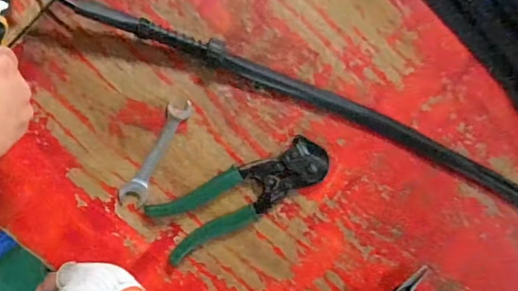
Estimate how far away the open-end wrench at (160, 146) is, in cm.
54.9
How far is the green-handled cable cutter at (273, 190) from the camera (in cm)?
56.2
